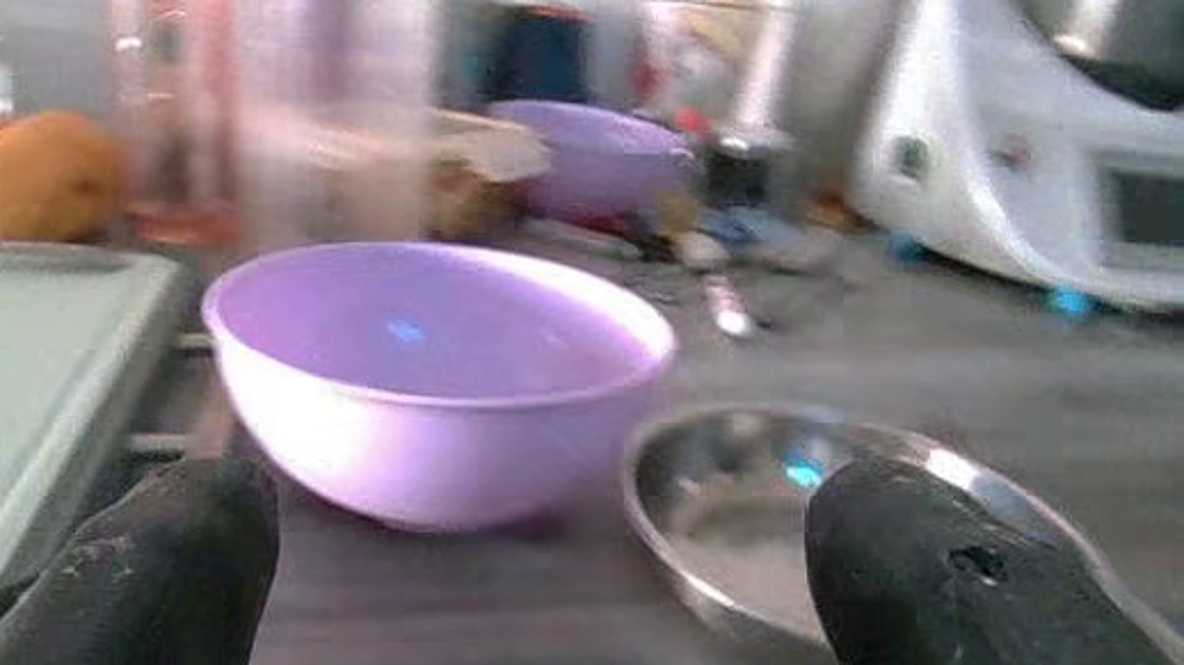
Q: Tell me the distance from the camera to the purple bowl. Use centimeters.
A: 32.3 centimeters
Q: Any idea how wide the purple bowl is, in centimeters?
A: 11.6 centimeters
